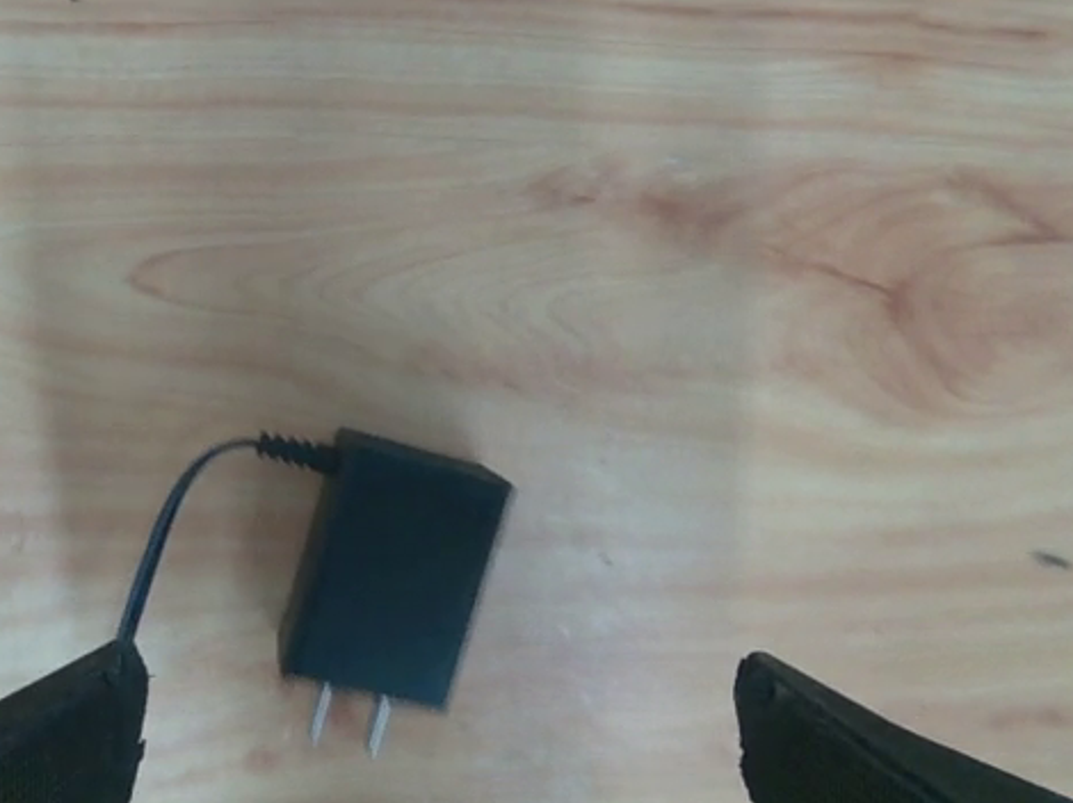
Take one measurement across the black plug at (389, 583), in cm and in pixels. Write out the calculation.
Physical size ≈ 5.0 cm
Edge pixels: (359, 690), (426, 453)
Size in the image = sqrt((426 - 359)^2 + (690 - 453)^2) = 246 px
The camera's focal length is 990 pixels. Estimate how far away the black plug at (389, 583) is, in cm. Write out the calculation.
Depth = focal length * physical size / size in the image = 990 * 5.0 / 246 = 20.1 cm
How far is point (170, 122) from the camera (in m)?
0.19
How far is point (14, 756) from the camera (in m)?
0.10
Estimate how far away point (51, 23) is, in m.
0.18
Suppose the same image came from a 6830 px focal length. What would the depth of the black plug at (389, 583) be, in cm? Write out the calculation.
Depth = focal length * physical size / size in the image = 6830 * 5.0 / 246 = 138.8 cm
